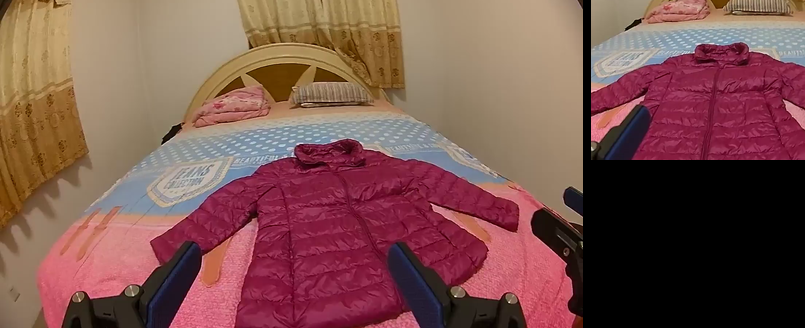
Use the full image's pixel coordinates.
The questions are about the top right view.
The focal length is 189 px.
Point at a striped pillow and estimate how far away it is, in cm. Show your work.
Position in the image: (758, 4)
Edge pixels: (726, 4), (789, 4)
Size in the image = 789 − 726 = 63 px
True size ≈ 57.2 cm
Distance from the camera = focal length × true size ÷ size in the image = 189 × 57.2 ÷ 63 = 171.6 cm
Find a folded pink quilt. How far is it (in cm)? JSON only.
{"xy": [680, 8], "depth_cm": 162.6}
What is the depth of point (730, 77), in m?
0.57
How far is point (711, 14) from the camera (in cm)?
182.2
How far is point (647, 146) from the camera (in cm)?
32.2
